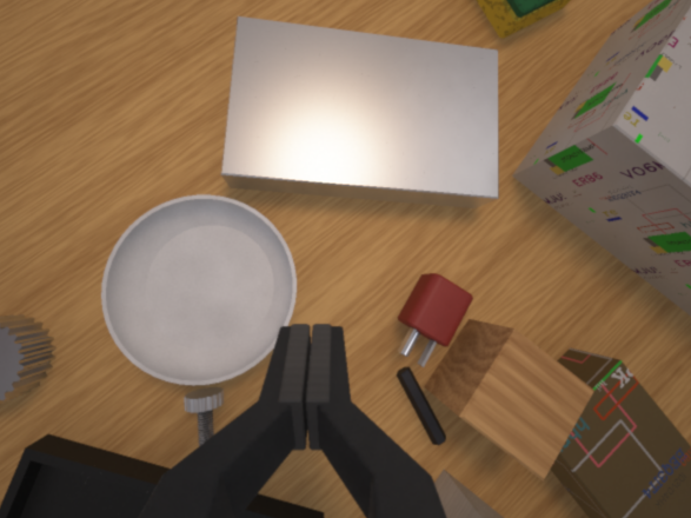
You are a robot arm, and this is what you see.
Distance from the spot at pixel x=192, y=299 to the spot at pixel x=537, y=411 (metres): 0.179
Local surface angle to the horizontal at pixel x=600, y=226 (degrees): 90
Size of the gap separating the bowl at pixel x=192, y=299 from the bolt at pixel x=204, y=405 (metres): 0.008
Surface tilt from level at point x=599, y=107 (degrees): 90
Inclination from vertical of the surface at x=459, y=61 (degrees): 90
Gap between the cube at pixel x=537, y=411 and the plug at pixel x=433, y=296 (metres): 0.011
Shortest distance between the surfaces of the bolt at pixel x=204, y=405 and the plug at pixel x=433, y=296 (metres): 0.094
